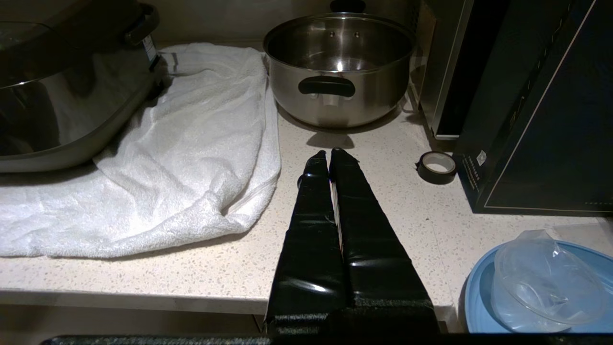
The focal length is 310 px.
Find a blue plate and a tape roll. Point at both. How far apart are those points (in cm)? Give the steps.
Blue plate: pixel (482, 321), depth: about 28.6 cm
Tape roll: pixel (437, 168), depth: about 44.7 cm
Gap across the image: about 15.0 cm
Depth gap = 44.7 - 28.6 = 16.1 cm
Distance = sqrt(gap across the image^2 + depth gap^2) = sqrt(15.0^2 + 16.1^2) = 22.0 cm
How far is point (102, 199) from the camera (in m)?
0.42
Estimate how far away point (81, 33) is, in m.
0.40
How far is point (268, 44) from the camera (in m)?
0.53
